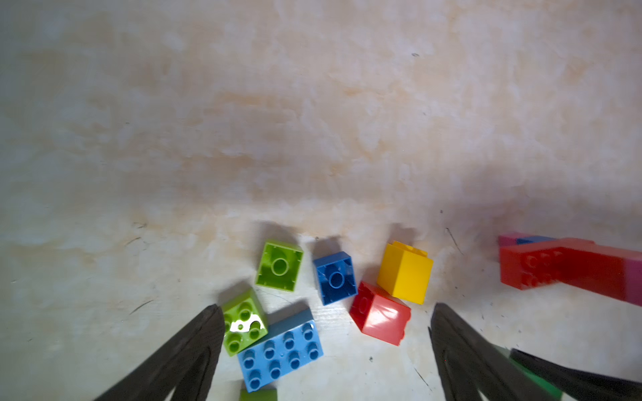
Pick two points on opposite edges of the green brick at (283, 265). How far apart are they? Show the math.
Actual size ≈ 3.2 cm
Edge pixels: (260, 261), (298, 269)
Apparent size = √((298 − 260)² + (269 − 261)²) = 39 px
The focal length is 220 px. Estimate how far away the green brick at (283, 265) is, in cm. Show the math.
Distance from the camera = focal length × actual size ÷ apparent size = 220 × 3.2 ÷ 39 = 18.1 cm
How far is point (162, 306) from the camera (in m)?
0.178
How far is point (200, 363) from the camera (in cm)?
7.9
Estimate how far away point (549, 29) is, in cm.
28.7
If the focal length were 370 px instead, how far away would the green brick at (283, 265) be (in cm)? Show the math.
Distance from the camera = focal length × actual size ÷ apparent size = 370 × 3.2 ÷ 39 = 30.4 cm
